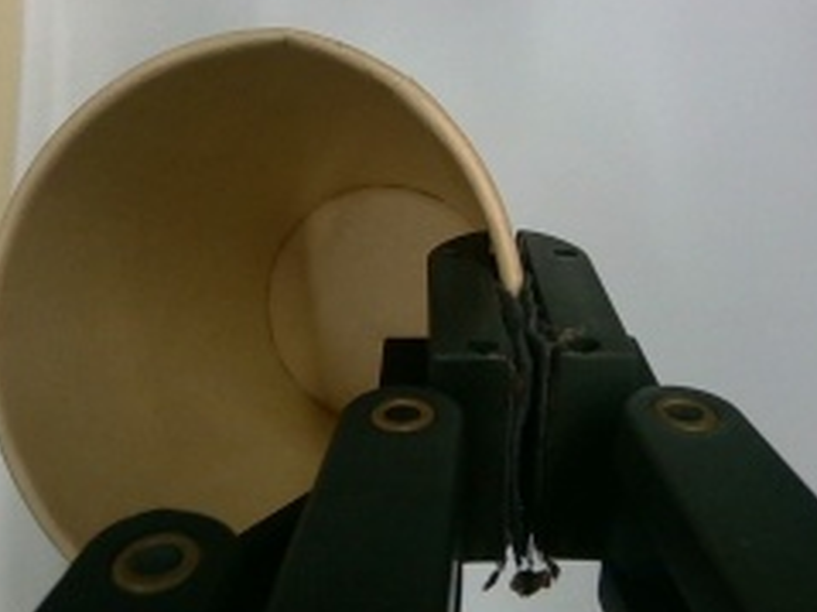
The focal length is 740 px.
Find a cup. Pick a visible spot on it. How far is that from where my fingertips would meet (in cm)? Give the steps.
Where the fingertips would meet: at (498, 316), depth ~ 11.2 cm
Cup: at (220, 288), depth ~ 17.6 cm
Forward = object depth - fingertip depth = 17.6 - 11.2 = 6.4 cm
Right of the fingertips ~ -6.0 cm
Down from the fingertips ~ -0.3 cm
Straight-line distance = sqrt(forward**2 + right**2 + down**2) = sqrt(6.4**2 + (-6.0)**2 + (-0.3)**2) = 8.8 cm
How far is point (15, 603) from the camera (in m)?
0.188
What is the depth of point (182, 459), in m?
0.142
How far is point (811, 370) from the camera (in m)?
0.197
